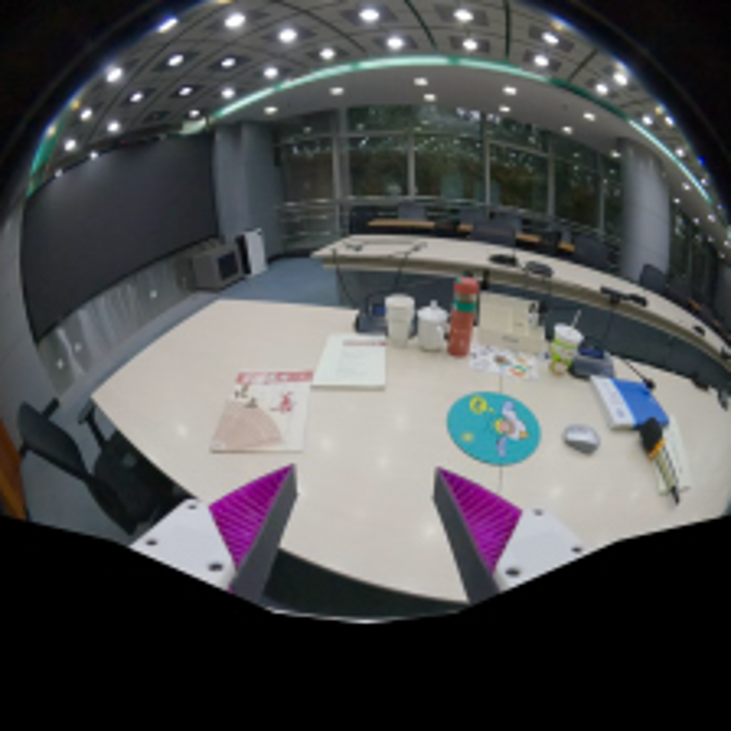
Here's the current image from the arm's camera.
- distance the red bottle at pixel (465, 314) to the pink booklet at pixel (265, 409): 56.3 centimetres
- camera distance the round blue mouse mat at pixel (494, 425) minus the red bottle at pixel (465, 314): -16.1 centimetres
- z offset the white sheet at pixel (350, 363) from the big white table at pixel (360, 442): 21.3 centimetres
